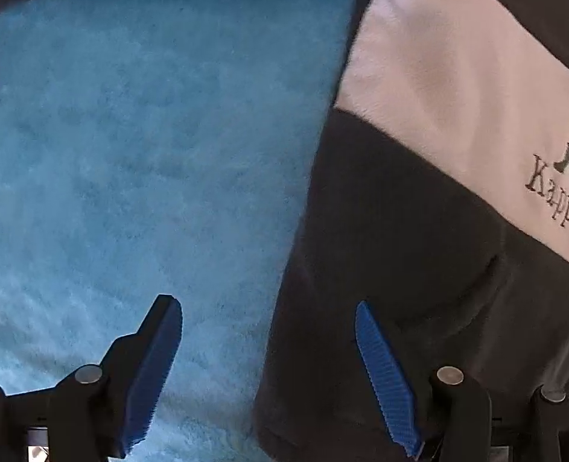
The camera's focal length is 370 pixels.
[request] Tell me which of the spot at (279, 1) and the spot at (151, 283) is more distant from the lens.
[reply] spot at (151, 283)
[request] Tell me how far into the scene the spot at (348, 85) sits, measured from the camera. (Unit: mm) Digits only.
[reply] 168
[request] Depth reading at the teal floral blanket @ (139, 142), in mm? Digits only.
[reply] 169
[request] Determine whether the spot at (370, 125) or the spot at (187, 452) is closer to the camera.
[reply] spot at (370, 125)
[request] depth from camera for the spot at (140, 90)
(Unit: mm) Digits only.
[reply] 163
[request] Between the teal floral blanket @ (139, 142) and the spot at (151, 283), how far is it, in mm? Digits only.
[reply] 74
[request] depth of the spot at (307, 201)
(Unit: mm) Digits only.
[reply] 184
